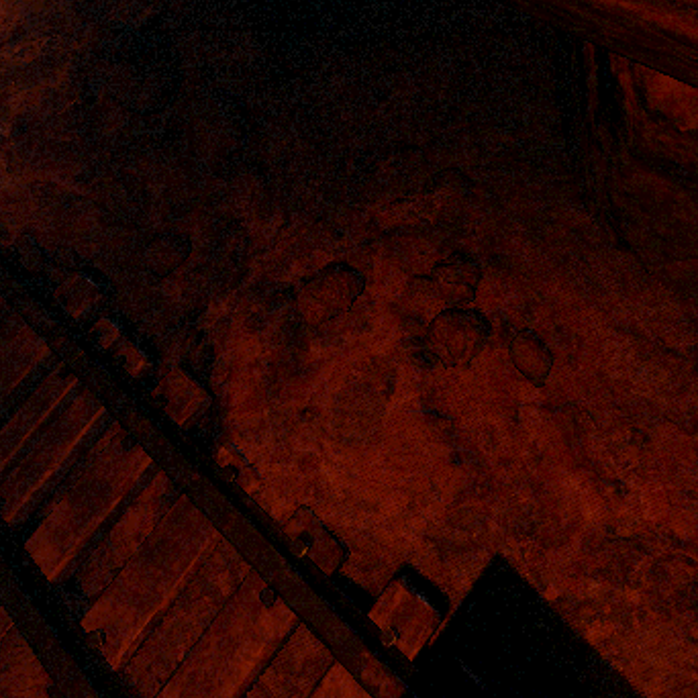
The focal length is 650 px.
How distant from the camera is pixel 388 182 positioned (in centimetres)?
285

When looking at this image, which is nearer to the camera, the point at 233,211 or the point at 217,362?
the point at 217,362

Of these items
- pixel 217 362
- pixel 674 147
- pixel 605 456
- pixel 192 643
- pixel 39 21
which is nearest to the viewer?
pixel 674 147

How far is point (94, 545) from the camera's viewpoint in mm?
2858

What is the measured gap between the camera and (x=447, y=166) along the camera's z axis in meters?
2.78

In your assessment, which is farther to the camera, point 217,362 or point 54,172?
point 54,172

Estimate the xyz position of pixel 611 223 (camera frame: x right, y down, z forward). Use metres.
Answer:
(1.03, -0.49, 2.41)

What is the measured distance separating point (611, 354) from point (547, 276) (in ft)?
1.28

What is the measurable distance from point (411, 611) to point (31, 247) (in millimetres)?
2399

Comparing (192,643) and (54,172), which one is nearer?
(192,643)

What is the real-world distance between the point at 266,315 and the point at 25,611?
1.34 metres

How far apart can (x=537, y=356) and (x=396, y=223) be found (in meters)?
0.84

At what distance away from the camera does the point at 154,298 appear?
3241mm

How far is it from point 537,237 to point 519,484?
0.96m

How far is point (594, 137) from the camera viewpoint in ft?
7.50

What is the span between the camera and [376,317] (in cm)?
264

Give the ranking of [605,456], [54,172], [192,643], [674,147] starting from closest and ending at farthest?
[674,147] → [605,456] → [192,643] → [54,172]

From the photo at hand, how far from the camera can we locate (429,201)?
2757 mm

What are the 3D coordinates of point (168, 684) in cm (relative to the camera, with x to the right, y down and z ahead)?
(-59, 110, 252)

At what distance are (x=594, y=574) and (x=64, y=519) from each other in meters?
2.00

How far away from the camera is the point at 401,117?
298cm

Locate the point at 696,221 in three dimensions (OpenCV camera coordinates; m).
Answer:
(1.22, -0.45, 2.13)

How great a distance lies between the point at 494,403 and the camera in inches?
98.8
